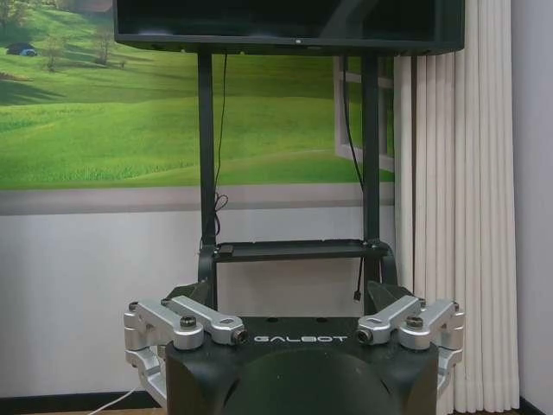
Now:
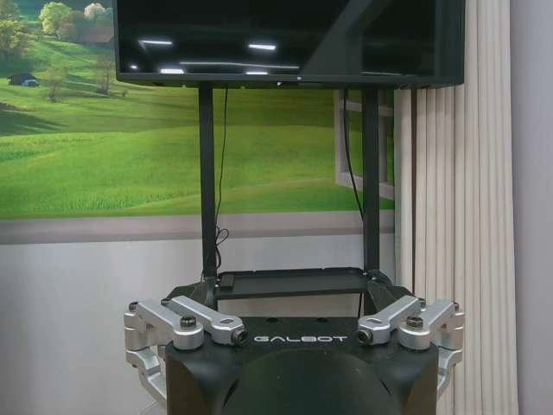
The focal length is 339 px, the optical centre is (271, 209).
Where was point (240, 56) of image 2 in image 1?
[240, 19]
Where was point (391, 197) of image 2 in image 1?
[391, 169]
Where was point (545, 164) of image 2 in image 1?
[546, 131]
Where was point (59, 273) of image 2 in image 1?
[57, 245]
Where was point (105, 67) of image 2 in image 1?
[104, 37]
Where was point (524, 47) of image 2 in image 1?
[525, 14]
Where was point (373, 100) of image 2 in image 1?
[373, 69]
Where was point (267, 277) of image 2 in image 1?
[266, 245]
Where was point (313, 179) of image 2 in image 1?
[312, 151]
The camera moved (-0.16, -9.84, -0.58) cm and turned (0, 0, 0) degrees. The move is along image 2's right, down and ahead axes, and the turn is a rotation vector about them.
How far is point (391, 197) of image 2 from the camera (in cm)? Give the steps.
Same point in image 1: (391, 169)
Lens distortion: small
Corrected for the turn = (391, 169) rotated by (0, 0, 0) degrees = (391, 169)
Disparity in y = 169 - 197 = -28 px
Pixels from centre = 169 - 209 = -40 px
Depth = (focal length * move down - pixels from centre * move ahead) / disparity = (339 * (-9.84) - (-40) * (-0.58)) / (-28) = (-3335.76 - 23.2) / (-28) = -3358.96 / (-28) = 120.0 cm
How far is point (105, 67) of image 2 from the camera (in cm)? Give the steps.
Same point in image 1: (104, 37)
Lens distortion: small
Corrected for the turn = (104, 37) rotated by (0, 0, 0) degrees = (104, 37)
Disparity in y = 37 - 67 = -30 px
Pixels from centre = 37 - 209 = -172 px
Depth = (focal length * move down - pixels from centre * move ahead) / disparity = (339 * (-9.84) - (-172) * (-0.58)) / (-30) = (-3335.76 - 99.76) / (-30) = -3435.52 / (-30) = 114.5 cm
